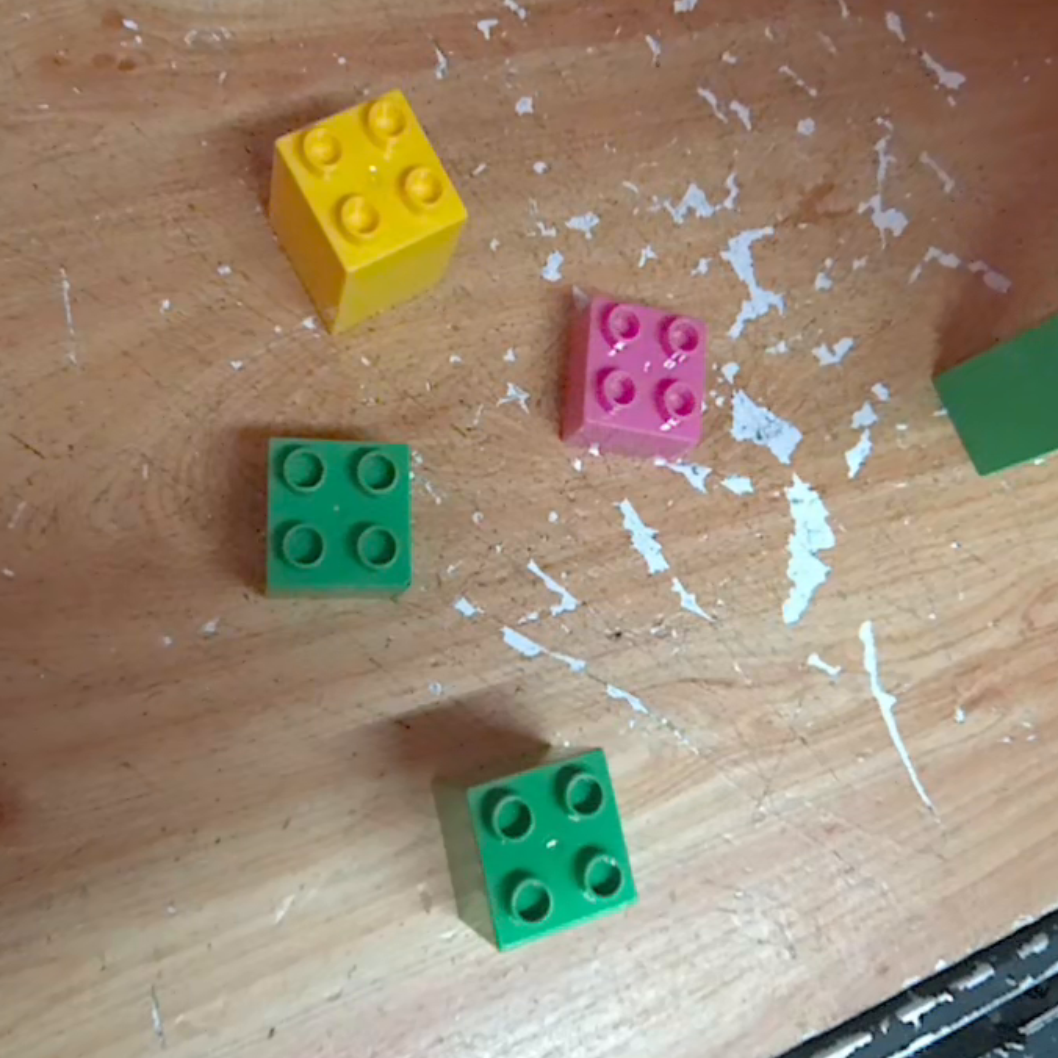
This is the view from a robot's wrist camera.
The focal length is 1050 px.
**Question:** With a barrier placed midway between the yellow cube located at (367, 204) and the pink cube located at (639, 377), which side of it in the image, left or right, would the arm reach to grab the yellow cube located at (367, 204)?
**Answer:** left

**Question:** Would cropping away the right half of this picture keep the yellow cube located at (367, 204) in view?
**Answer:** yes

